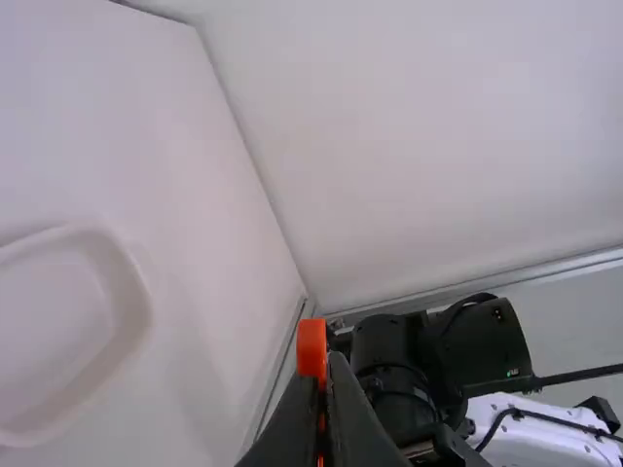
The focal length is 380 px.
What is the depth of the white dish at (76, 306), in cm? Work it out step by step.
Physical size ≈ 16.7 cm
Opposite edges: (75, 226), (75, 416)
Apparent size = 416 − 226 = 190 px
Distance from the camera = focal length × physical size / apparent size = 380 × 16.7 / 190 = 33.4 cm
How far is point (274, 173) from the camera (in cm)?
93.8
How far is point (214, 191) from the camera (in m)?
0.707
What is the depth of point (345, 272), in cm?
100.6
